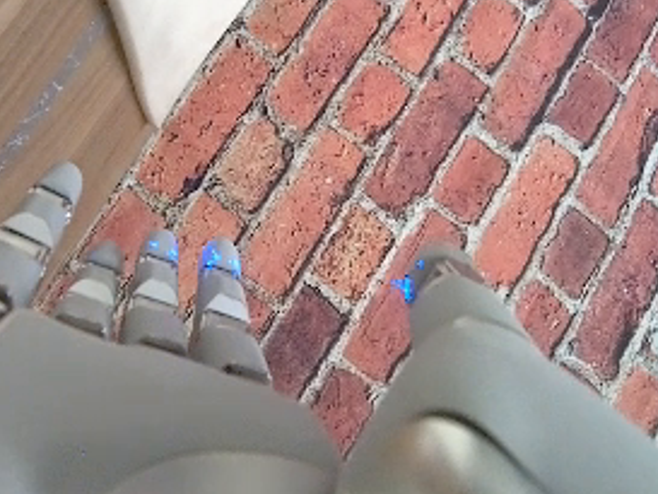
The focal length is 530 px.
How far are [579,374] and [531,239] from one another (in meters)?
0.140

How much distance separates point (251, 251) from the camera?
557 mm

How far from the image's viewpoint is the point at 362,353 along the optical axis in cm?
58.1

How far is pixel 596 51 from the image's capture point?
0.709 metres

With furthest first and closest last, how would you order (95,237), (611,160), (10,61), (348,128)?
(611,160) → (348,128) → (95,237) → (10,61)

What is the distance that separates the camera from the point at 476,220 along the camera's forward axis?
2.087ft

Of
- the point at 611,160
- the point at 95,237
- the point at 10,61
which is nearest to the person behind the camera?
the point at 10,61

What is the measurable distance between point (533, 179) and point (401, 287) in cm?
19.6

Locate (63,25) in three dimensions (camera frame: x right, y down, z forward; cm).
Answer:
(-13.3, -10.4, 24.4)

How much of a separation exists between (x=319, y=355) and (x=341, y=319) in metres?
0.042

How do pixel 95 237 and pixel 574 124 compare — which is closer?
pixel 95 237

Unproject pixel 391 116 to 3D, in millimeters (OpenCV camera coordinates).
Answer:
(62, -135, 621)

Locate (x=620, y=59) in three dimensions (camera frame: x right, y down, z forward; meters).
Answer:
(0.331, -0.208, 0.718)

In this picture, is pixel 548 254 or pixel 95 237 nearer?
pixel 95 237

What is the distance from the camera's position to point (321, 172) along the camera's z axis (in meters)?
0.589

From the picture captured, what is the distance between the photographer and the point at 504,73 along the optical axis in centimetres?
66.8

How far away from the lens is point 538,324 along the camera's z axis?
64.5cm

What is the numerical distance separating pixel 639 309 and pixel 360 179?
0.339 metres

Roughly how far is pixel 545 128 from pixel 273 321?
37.6cm

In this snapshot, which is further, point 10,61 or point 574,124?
point 574,124

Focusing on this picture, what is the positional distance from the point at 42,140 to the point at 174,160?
0.821 ft

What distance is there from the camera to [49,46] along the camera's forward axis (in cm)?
24.1

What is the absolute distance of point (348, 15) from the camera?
62.0cm
